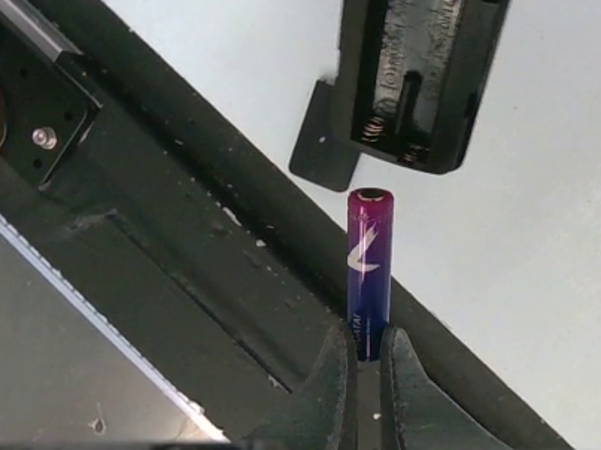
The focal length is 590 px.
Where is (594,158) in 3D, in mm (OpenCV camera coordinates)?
(157, -36, 299)

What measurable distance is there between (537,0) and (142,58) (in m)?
0.238

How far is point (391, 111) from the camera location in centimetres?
15.4

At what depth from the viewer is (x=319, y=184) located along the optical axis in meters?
0.348

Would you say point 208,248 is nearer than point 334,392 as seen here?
No

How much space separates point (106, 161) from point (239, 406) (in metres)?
0.181

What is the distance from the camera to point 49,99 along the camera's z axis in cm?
40.0

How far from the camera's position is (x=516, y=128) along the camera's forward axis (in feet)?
1.021

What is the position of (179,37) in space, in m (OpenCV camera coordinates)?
(-0.071, -0.112, 0.373)

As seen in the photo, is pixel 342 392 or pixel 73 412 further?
pixel 73 412

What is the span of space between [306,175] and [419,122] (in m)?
0.201

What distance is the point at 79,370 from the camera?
43.2 cm

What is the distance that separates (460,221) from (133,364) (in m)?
0.245

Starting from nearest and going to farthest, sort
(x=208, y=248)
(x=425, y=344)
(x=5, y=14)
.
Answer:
(x=425, y=344) → (x=208, y=248) → (x=5, y=14)

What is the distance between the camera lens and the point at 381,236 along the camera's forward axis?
0.133 m

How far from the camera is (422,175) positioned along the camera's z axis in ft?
1.091

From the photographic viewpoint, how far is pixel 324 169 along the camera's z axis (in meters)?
0.346

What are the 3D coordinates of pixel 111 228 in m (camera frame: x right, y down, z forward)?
(-0.123, 0.003, 0.404)

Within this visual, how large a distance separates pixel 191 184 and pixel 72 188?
0.088m

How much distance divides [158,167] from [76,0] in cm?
11.6

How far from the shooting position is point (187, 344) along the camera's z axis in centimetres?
39.6

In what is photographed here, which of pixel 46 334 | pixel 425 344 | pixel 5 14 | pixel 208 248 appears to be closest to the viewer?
pixel 425 344

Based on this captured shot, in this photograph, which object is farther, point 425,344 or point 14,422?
point 14,422
